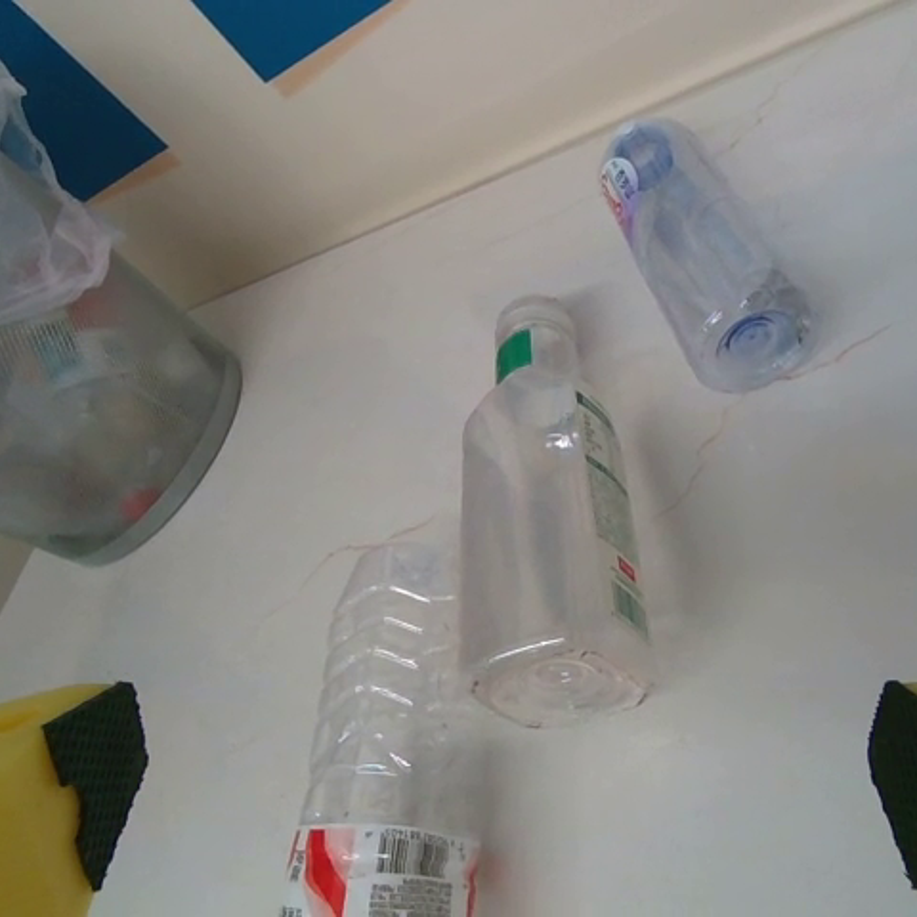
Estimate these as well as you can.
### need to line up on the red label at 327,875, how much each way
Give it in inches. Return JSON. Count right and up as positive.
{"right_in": -2.2, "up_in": -6.2}

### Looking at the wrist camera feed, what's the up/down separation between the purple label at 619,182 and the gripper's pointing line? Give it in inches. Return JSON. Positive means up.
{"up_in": 1.1}

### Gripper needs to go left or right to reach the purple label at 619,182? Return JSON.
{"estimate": "right"}

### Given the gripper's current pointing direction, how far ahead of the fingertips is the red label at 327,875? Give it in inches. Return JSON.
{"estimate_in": 3.4}

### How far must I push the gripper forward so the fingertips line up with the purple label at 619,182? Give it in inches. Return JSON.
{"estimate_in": 12.8}

